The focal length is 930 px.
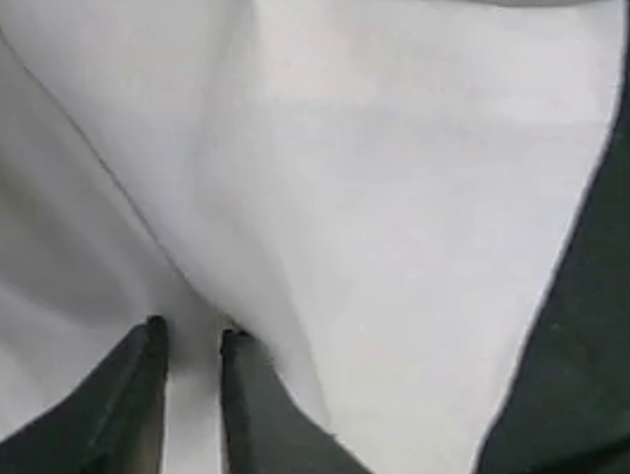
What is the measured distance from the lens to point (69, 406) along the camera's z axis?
4.12 inches

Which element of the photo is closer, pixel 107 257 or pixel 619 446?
pixel 107 257

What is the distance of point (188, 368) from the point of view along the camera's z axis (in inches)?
6.34

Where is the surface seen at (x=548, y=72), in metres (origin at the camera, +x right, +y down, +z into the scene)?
(0.038, -0.027, 0.158)

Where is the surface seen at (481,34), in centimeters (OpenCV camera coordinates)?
(2.7, -3.3, 15.3)

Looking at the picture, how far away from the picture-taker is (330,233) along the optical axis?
0.521 feet

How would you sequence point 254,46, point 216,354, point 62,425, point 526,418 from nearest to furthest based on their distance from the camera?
point 62,425 → point 254,46 → point 216,354 → point 526,418

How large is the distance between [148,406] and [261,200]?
44 millimetres

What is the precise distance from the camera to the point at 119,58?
0.134m

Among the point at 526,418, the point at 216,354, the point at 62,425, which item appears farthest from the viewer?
the point at 526,418

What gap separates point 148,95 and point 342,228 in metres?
0.042

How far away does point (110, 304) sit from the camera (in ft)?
0.499

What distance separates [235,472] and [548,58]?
0.097 meters

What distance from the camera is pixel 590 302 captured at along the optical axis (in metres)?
0.186

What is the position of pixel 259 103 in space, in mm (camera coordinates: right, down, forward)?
(-9, -21, 145)

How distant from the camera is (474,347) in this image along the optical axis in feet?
0.588

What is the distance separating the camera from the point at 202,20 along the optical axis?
0.135 metres

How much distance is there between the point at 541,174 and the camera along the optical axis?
165 mm

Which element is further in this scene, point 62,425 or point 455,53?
point 455,53

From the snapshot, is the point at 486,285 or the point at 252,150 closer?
the point at 252,150

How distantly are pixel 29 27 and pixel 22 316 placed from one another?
47 millimetres

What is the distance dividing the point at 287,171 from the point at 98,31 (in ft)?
0.126

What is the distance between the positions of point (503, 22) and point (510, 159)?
24mm
